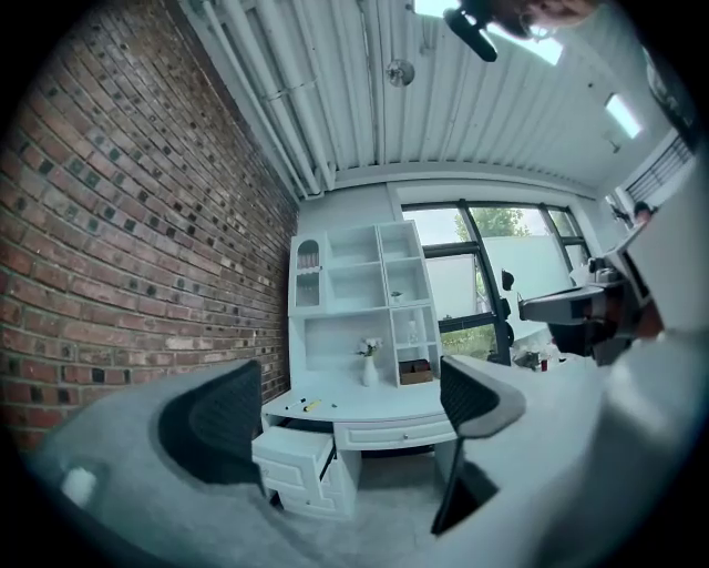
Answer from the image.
Point to a marker, then give the depth in m.
Answer:
(x=296, y=404), 0.73 m
How far does the spot at (x=289, y=154) lie from the point of view of this shot?
Answer:
1.40 m
